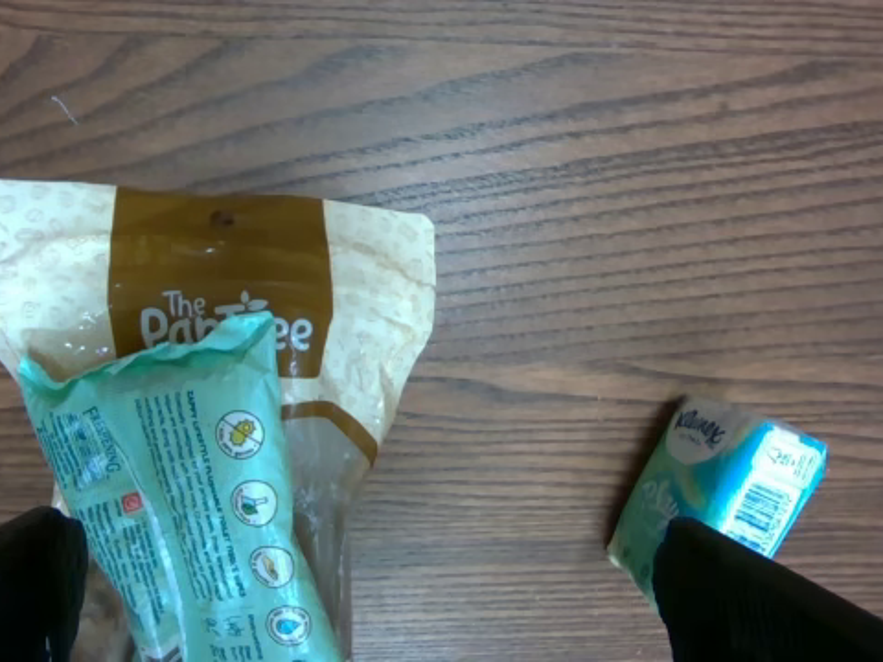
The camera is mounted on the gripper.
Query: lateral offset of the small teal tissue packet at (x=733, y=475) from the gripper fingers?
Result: Should be 12.2 centimeters right.
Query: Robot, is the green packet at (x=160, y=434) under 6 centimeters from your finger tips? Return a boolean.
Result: False
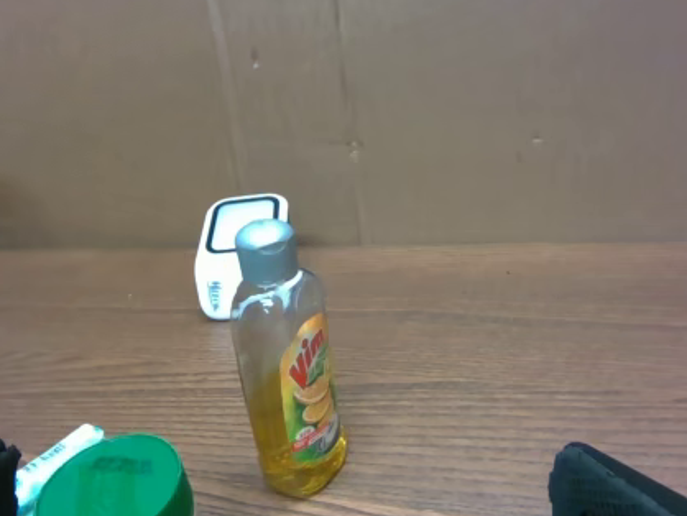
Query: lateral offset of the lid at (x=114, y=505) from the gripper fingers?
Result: Should be 7.9 centimeters left.
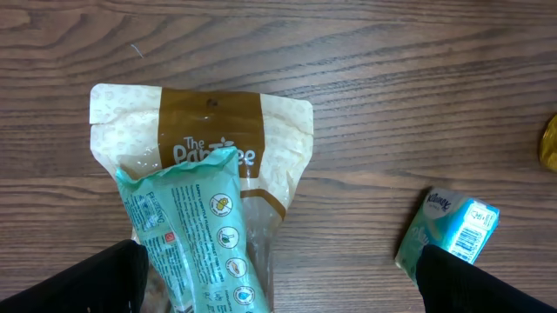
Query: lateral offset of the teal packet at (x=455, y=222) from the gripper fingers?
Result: Should be 12.2 centimeters right.
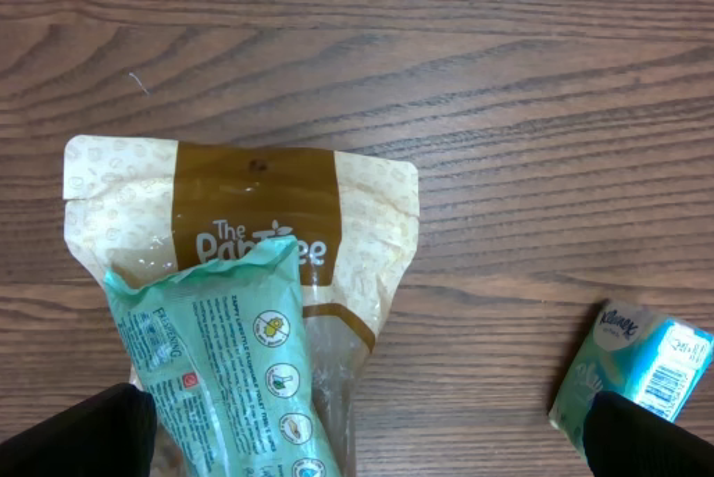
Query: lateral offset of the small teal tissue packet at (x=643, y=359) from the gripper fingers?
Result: Should be 12.2 centimeters right.
